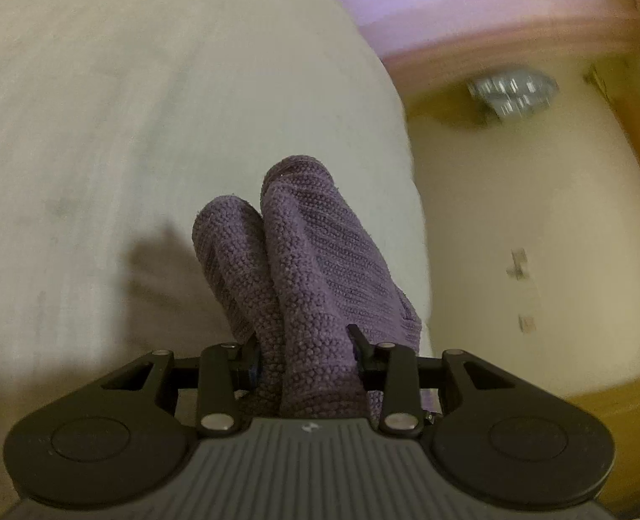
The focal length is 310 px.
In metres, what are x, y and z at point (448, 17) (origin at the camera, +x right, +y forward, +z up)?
(0.679, 1.146, 1.242)

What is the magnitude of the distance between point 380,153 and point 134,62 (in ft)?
2.409

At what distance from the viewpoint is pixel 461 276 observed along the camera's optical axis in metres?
1.821

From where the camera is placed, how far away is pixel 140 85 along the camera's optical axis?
20.9 cm

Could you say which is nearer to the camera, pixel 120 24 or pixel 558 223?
pixel 120 24

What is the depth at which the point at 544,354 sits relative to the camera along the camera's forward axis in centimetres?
141.6

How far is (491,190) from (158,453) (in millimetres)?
2095

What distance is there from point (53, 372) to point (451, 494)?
205 mm

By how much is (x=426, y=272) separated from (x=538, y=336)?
42.54 inches

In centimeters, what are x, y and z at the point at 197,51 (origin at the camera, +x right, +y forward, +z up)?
(-13.6, 27.3, 23.5)

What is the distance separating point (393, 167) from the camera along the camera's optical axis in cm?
91.8

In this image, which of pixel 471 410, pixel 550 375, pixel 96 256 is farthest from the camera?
pixel 550 375

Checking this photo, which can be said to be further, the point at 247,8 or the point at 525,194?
the point at 525,194

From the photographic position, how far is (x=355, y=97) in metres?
0.735

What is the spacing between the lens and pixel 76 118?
156 mm

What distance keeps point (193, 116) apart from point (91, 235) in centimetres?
16.0

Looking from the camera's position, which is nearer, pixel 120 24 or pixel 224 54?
pixel 120 24

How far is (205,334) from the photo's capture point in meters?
0.245

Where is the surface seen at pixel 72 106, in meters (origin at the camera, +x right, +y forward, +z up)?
(-0.179, 0.152, 0.112)

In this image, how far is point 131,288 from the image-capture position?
19.2 centimetres

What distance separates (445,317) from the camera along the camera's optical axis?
184.7cm

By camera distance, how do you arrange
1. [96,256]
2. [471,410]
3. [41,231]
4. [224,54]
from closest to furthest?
1. [471,410]
2. [41,231]
3. [96,256]
4. [224,54]

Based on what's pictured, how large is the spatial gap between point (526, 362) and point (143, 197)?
1.974 metres
